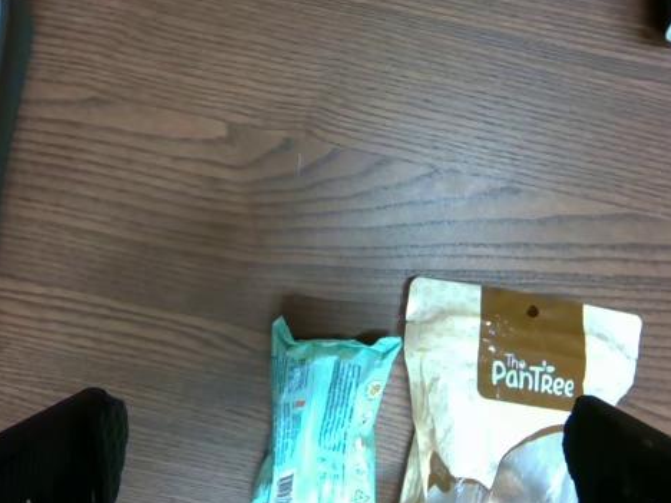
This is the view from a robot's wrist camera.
* **point (217, 305) depth estimate:** 295mm
* **point (511, 370) camera depth:** 270mm
* **depth at point (670, 175):** 292mm
* **point (22, 336) range from camera:** 295mm
* **point (458, 99) depth (from camera):** 288mm
* **camera depth of point (525, 45):** 286mm
